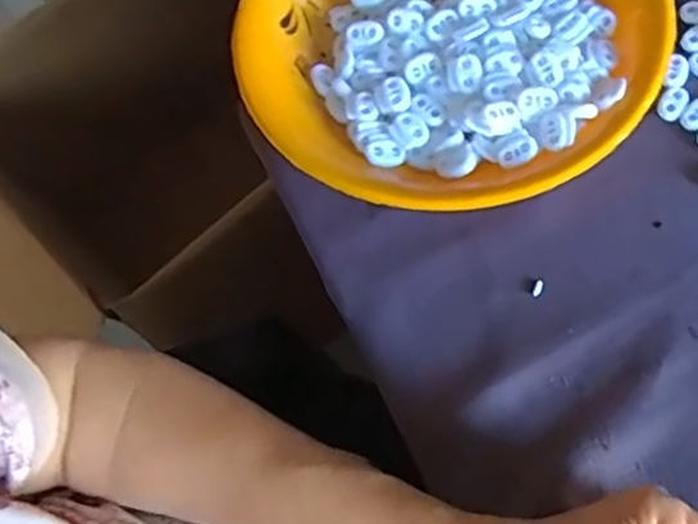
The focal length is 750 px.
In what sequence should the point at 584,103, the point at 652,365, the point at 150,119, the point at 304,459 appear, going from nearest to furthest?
the point at 304,459 → the point at 652,365 → the point at 584,103 → the point at 150,119

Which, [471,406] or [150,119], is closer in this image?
[471,406]

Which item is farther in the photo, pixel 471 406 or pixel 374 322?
pixel 374 322

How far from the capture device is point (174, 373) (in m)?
0.37

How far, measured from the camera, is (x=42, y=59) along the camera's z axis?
3.384 ft

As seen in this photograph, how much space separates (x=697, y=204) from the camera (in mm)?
391

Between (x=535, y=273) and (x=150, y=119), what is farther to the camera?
(x=150, y=119)

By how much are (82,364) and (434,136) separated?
20.8 centimetres

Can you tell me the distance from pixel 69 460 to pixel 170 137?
860mm

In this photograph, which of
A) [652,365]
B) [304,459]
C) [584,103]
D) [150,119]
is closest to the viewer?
[304,459]

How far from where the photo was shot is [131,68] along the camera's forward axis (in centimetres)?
107.1

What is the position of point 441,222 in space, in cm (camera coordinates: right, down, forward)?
(5.2, -2.2, 41.6)

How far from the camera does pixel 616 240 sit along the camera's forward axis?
1.283ft

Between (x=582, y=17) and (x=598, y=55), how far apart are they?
0.03 m

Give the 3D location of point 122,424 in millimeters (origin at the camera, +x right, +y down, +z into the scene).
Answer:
(-99, 73, 360)

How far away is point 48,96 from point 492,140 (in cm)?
83.6

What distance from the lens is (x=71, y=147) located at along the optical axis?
1159mm

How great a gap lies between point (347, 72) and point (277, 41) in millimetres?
48

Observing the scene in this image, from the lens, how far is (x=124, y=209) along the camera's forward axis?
4.111ft

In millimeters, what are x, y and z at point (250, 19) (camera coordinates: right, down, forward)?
(-54, -141, 459)

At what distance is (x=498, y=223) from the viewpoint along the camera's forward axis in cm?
40.9

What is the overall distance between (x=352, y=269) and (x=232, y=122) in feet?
2.62

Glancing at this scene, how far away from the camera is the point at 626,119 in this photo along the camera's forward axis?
1.241 feet
